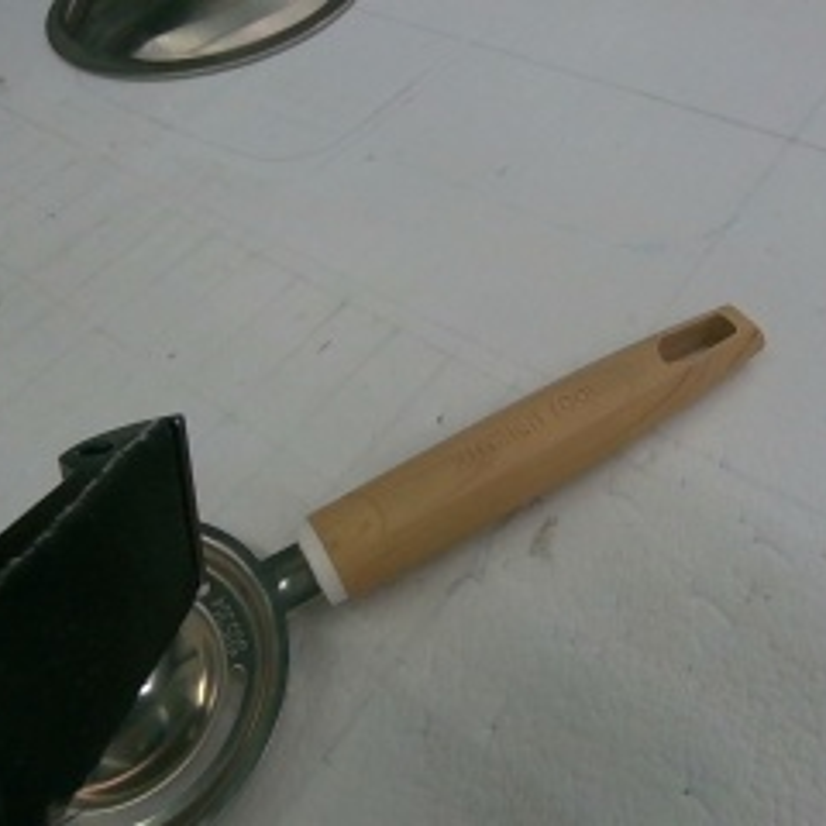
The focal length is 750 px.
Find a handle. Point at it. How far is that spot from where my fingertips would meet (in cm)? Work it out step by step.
Where the fingertips would meet: pixel (522, 455), depth: about 11.2 cm
Handle: pixel (380, 531), depth: about 15.4 cm
Ahead = object depth - fingertip depth = 15.4 - 11.2 = 4.2 cm
Right of the fingertips: about -2.6 cm
Down from the fingertips: about 1.8 cm
Total distance = sqrt(ahead^2 + right^2 + down^2) = sqrt(4.2^2 + (-2.6)^2 + 1.8^2) = 5.3 cm
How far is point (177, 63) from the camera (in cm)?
29.8
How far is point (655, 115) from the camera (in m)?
0.253
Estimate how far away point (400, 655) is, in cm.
15.4
